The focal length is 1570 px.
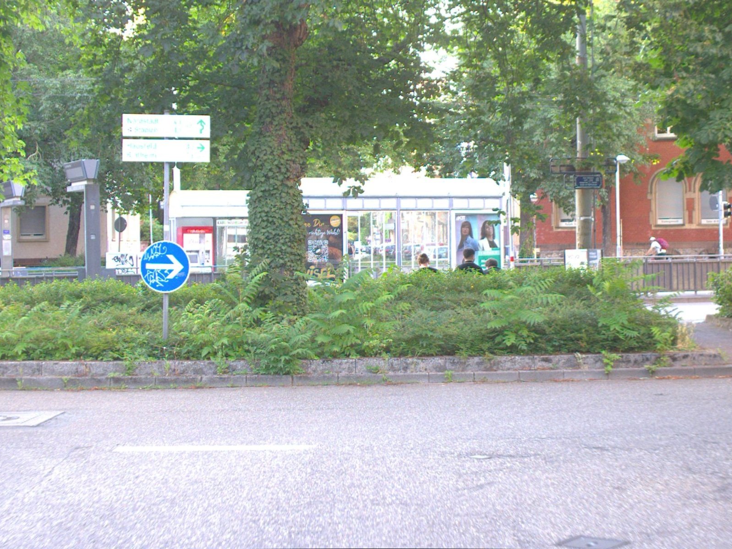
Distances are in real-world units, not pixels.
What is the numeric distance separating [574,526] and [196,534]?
2.00 meters

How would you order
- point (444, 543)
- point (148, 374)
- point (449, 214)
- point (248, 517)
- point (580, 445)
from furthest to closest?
1. point (449, 214)
2. point (148, 374)
3. point (580, 445)
4. point (248, 517)
5. point (444, 543)

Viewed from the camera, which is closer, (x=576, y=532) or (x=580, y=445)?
(x=576, y=532)

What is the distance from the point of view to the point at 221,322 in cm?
1789

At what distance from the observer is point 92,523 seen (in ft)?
28.0

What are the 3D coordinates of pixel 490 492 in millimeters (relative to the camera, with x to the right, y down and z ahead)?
(755, 1313, 9494)

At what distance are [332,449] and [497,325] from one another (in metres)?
6.94

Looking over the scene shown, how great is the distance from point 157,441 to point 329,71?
32.0 ft

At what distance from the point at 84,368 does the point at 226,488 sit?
8.38m

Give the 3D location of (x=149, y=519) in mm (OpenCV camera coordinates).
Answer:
(-1185, 1330, 8595)

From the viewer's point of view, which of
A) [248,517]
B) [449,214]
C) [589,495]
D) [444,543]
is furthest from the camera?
[449,214]

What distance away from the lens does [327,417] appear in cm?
1364

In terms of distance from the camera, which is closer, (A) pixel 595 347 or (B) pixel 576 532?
(B) pixel 576 532

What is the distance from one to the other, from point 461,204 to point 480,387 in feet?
62.8

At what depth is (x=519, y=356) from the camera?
698 inches

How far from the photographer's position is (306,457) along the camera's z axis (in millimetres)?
11126

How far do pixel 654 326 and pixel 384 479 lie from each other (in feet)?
28.7

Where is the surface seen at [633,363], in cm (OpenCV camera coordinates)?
(305, 100, 1781)

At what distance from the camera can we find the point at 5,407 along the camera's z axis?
15126mm

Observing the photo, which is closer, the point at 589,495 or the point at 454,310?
the point at 589,495

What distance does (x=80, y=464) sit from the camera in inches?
426

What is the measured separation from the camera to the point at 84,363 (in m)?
17.8

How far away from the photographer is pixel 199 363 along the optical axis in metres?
17.8
